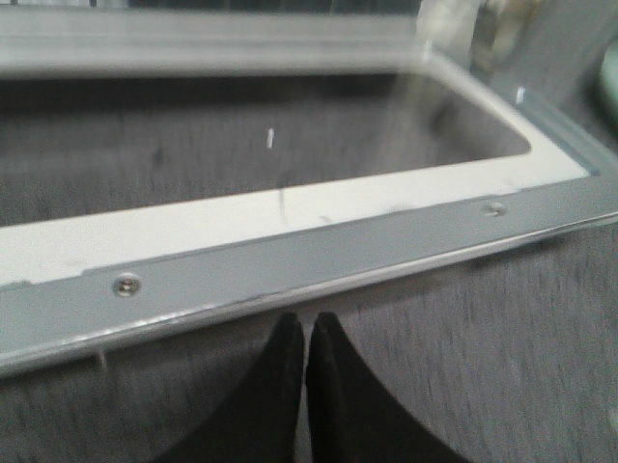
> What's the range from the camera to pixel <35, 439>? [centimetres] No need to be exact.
14
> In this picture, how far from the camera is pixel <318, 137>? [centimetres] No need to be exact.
27
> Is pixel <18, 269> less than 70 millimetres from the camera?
no
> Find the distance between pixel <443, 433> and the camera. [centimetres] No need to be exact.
18
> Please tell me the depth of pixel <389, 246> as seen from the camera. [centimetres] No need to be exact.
15
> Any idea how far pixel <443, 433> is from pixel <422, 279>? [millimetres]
66
